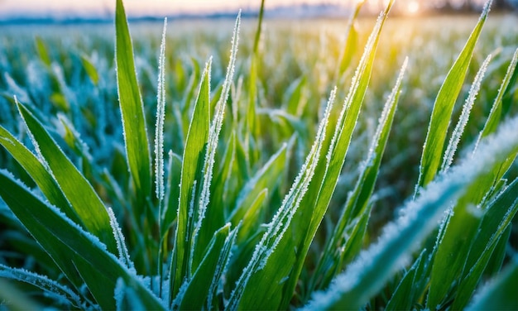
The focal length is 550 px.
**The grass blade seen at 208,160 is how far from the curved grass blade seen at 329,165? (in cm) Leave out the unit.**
5.2

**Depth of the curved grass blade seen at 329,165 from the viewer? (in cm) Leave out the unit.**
23.5

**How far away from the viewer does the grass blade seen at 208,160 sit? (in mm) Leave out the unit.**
232

